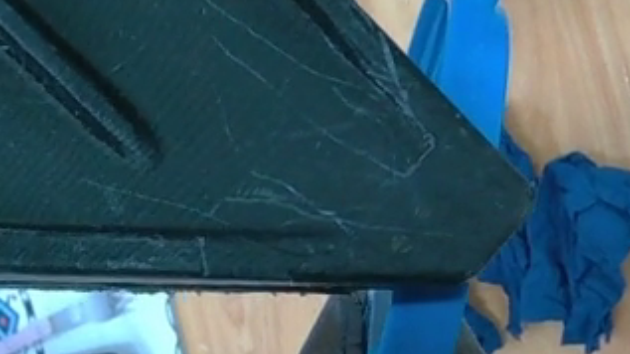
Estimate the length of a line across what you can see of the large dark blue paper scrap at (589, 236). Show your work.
True size ≈ 7.3 cm
Opposite edges: (563, 341), (607, 166)
Size in pixels = √((607 − 563)² + (341 − 166)²) = 180 px
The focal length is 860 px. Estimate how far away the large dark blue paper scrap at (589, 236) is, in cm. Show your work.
Distance = focal length × true size / size in pixels = 860 × 7.3 / 180 = 34.9 cm
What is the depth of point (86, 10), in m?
0.075
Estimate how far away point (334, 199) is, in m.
0.081
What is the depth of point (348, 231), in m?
0.081
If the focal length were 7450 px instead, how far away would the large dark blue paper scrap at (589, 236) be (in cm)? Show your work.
Distance = focal length × true size / size in pixels = 7450 × 7.3 / 180 = 302.1 cm
